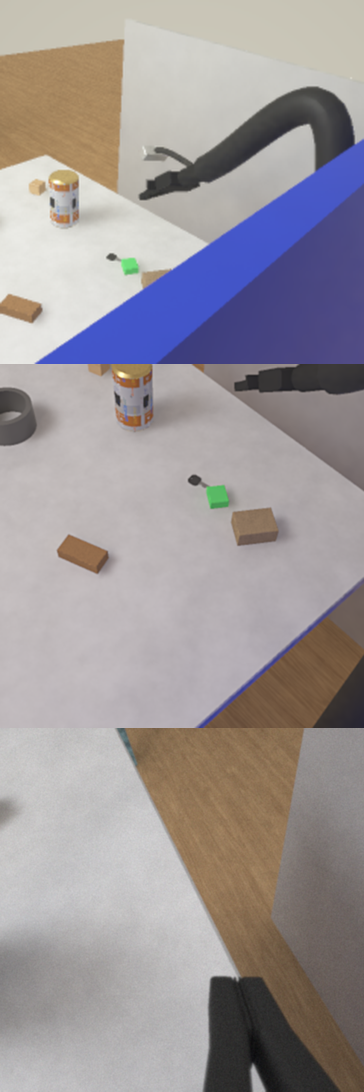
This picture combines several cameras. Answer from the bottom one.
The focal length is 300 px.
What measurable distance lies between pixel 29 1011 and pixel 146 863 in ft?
0.380

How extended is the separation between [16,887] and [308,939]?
33.00 inches

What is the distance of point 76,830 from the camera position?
0.235 m

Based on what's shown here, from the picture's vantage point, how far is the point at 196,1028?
0.150 m

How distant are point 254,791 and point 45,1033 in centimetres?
154.5

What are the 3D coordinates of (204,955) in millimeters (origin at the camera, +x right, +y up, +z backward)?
(13, -26, -167)

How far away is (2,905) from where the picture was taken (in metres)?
0.212

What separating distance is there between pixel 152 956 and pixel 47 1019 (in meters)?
0.067

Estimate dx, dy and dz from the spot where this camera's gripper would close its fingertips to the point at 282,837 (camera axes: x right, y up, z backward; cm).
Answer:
(42.4, 35.4, -120.8)

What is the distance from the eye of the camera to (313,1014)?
0.974 meters

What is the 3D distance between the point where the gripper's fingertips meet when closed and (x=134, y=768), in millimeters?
219

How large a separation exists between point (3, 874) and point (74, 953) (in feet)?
0.325

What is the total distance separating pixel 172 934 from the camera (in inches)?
6.98

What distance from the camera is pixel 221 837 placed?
139.0cm

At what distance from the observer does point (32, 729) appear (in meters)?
0.324

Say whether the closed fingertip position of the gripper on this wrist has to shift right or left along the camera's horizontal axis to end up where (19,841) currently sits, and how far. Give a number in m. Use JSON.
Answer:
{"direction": "left", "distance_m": 0.153}

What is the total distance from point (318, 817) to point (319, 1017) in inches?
26.49

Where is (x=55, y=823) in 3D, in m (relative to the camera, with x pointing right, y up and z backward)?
(-0.103, 0.070, -0.243)

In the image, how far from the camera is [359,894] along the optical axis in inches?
22.31

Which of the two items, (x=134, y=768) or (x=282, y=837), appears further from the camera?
(x=282, y=837)

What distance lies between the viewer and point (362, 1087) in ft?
2.834

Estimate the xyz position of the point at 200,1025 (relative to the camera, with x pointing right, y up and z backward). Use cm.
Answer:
(0.9, -5.8, -15.1)
